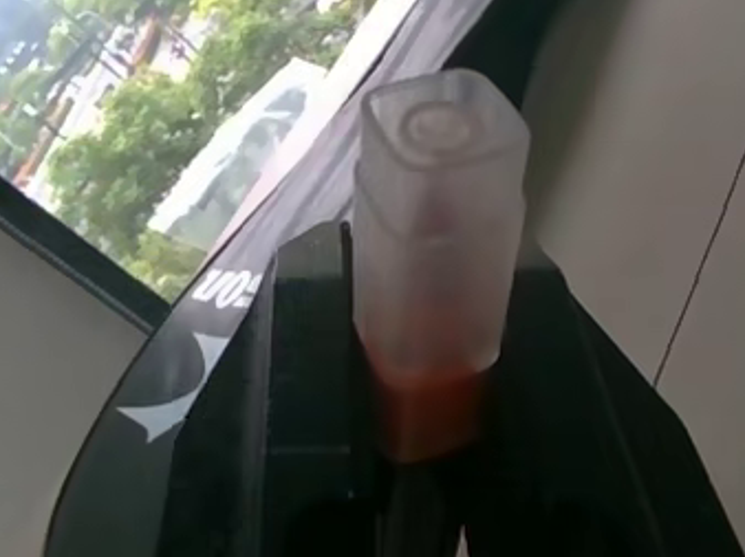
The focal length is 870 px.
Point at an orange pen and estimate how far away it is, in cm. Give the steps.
Location: (435, 271)
Opposite edges: (423, 458), (447, 71)
Size in the image = sqrt((447 - 423)^2 + (458 - 71)^2) = 388 px
Physical size ≈ 3.0 cm
Depth = focal length * physical size / size in the image = 870 * 3.0 / 388 = 6.7 cm
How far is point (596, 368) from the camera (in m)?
0.066
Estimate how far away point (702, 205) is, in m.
0.292
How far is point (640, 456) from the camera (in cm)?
6.1
